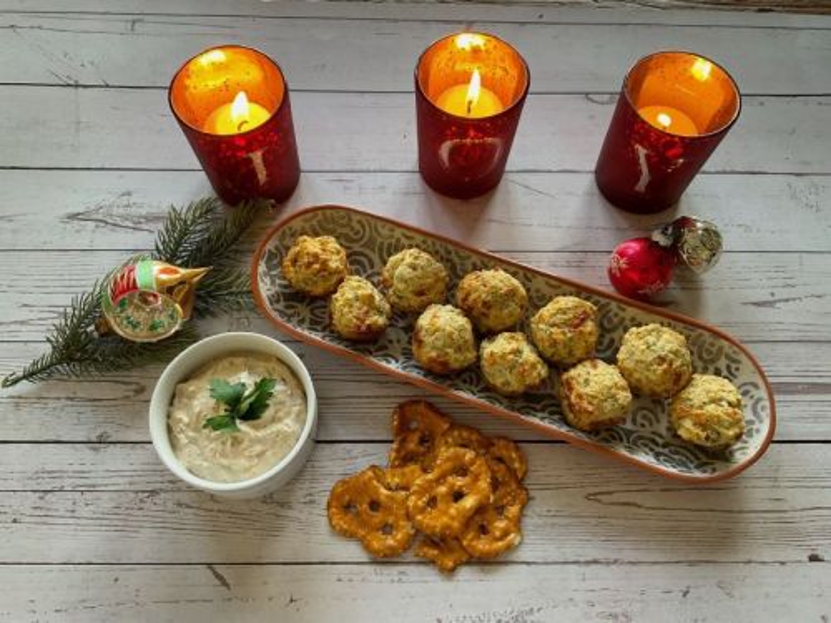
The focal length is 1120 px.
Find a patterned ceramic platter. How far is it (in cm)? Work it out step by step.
Pixel: (542, 286)
Edge pixels: (258, 251), (771, 436)
Apparent span = sqrt((771 - 258)^2 + (436 - 251)^2) = 545 px
Real span: about 33.7 cm
Depth = focal length * real span / apparent span = 1120 * 33.7 / 545 = 69.3 cm
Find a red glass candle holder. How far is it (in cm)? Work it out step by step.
Pixel: (467, 112)
Edge pixels: (457, 198), (479, 34)
Apparent span = sqrt((479 - 457)^2 + (198 - 34)^2) = 165 px
Real span: about 10.8 cm
Depth = focal length * real span / apparent span = 1120 * 10.8 / 165 = 73.3 cm
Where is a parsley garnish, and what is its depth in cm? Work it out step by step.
Pixel: (238, 402)
Edge pixels: (203, 424), (276, 382)
Apparent span = sqrt((276 - 203)^2 + (424 - 382)^2) = 84 px
Real span: about 4.8 cm
Depth = focal length * real span / apparent span = 1120 * 4.8 / 84 = 64.0 cm
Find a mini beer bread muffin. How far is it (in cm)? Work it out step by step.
Pixel: (708, 412)
Edge pixels: (685, 387), (735, 442)
Apparent span = sqrt((735 - 685)^2 + (442 - 387)^2) = 74 px
Real span: about 4.3 cm
Depth = focal length * real span / apparent span = 1120 * 4.3 / 74 = 65.1 cm
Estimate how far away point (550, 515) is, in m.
0.675
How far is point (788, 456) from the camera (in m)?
0.695
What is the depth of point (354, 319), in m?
0.679
